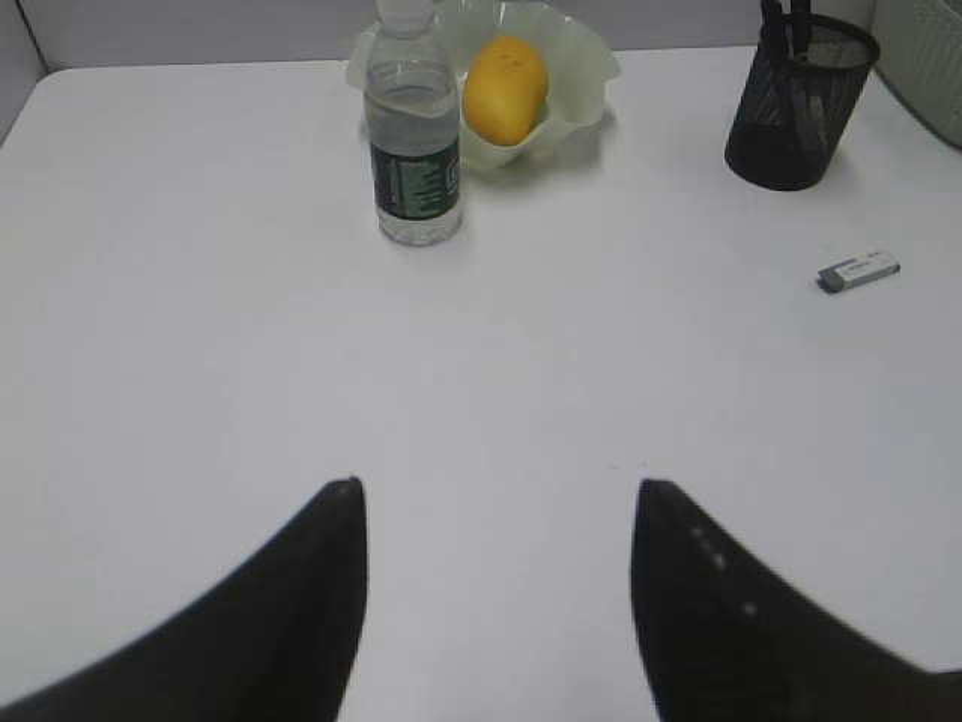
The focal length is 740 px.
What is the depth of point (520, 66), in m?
0.574
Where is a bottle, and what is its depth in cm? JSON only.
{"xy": [414, 151], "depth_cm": 45.3}
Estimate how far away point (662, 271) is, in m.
0.506
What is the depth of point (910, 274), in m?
0.508
